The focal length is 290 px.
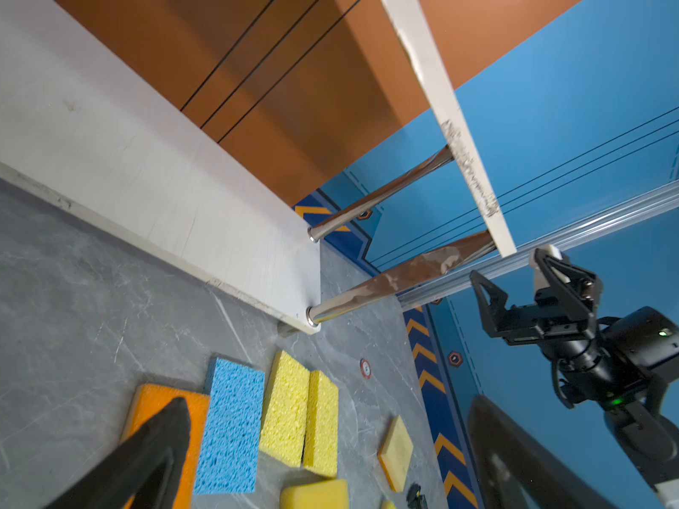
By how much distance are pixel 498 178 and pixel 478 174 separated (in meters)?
0.506

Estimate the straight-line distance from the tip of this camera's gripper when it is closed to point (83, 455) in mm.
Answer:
265

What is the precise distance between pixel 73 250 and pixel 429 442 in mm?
842

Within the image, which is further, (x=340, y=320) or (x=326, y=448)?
(x=340, y=320)

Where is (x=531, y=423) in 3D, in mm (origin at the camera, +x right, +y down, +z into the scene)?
(482, 397, 743)

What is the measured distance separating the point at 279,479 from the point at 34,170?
0.399 m

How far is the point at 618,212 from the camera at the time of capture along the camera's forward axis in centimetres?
77.7

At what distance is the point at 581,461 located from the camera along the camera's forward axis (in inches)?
26.42

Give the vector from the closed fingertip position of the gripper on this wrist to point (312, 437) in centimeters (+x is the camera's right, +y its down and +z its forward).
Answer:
(-3.5, 19.0, 30.8)

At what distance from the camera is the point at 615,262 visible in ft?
2.515

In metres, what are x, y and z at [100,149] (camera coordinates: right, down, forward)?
(-0.232, -0.095, 0.267)

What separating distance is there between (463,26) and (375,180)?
285mm

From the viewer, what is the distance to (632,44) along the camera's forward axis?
0.472m

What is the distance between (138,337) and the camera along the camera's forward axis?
0.957 ft

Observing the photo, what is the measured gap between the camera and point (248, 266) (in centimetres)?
37.0

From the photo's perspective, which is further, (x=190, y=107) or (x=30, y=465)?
(x=190, y=107)

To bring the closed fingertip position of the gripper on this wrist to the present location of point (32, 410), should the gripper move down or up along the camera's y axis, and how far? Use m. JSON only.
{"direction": "down", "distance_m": 0.063}

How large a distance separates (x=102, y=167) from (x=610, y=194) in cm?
103.7

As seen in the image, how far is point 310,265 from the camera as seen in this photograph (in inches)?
19.42

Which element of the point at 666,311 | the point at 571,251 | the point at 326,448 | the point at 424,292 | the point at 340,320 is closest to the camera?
the point at 326,448

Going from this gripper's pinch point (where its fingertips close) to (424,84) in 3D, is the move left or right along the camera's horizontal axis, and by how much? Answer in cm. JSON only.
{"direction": "right", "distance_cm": 6.0}

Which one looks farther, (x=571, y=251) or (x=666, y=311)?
(x=571, y=251)

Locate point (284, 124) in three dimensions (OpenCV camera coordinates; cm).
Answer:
(-10.0, -21.9, 50.5)

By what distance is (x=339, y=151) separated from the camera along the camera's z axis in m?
0.558

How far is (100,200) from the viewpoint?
0.249m

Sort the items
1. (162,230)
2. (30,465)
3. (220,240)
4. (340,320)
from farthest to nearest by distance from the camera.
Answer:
(340,320) > (220,240) > (162,230) > (30,465)

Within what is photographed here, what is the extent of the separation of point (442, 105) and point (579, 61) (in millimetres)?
480
